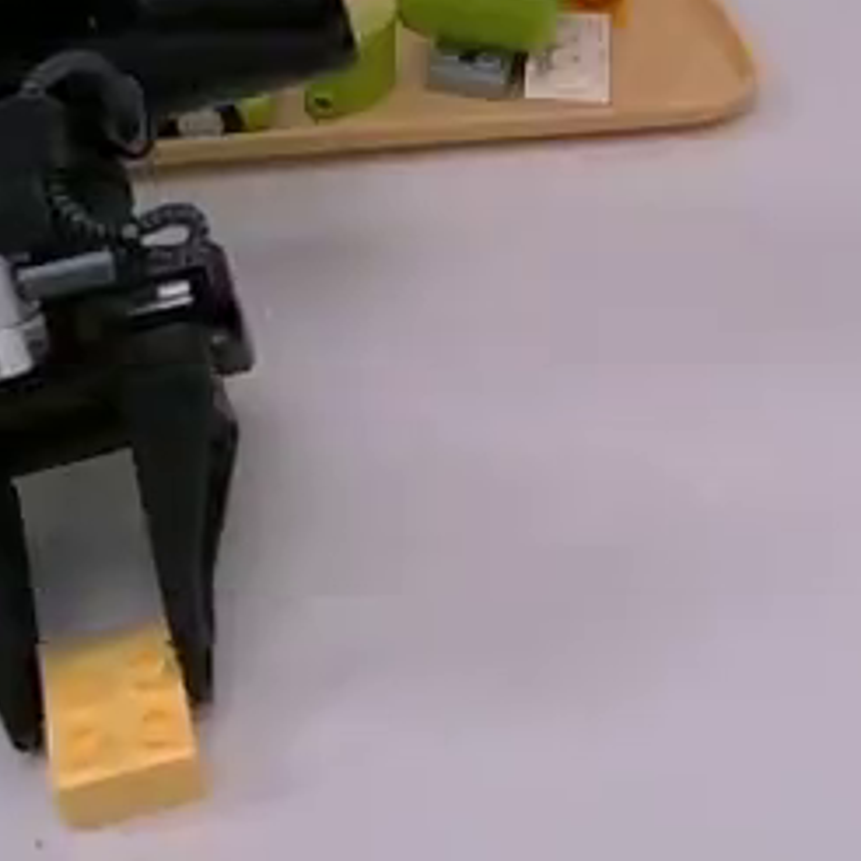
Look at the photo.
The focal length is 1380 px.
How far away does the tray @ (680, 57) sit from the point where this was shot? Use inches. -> approximately 22.1 inches
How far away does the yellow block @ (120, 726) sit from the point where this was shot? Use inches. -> approximately 12.2 inches
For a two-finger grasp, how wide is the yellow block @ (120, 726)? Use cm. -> approximately 3.2 centimetres
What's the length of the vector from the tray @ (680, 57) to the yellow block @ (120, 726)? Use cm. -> approximately 35.7 centimetres
